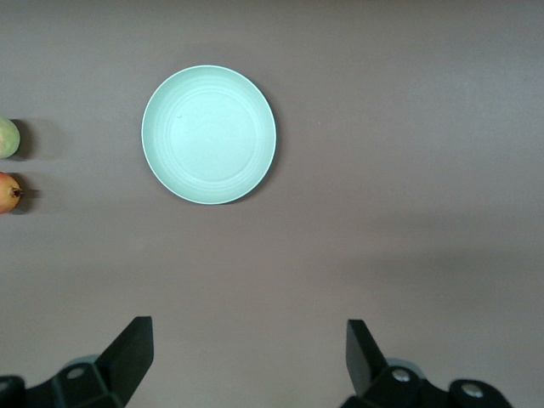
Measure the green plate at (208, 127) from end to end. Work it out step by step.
Real size ≈ 22.9 cm
Edges: (209, 65), (209, 203)
Apparent size = 203 - 65 = 138 px
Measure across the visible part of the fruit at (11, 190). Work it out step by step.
Real size ≈ 5.8 cm
Edges: (11, 177), (11, 210)
Apparent size = 210 - 177 = 33 px
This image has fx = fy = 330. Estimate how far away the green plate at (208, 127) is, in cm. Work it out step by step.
Distance = focal length * real size / apparent size = 330 * 22.9 / 138 = 54.8 cm
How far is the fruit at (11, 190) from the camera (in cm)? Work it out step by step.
Distance = focal length * real size / apparent size = 330 * 5.8 / 33 = 58.0 cm
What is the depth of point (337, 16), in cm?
52.6
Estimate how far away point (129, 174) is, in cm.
59.2
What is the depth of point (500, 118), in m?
0.535
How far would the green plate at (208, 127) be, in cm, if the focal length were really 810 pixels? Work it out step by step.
Distance = focal length * real size / apparent size = 810 * 22.9 / 138 = 134.4 cm
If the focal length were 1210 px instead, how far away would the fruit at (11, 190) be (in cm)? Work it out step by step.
Distance = focal length * real size / apparent size = 1210 * 5.8 / 33 = 212.7 cm
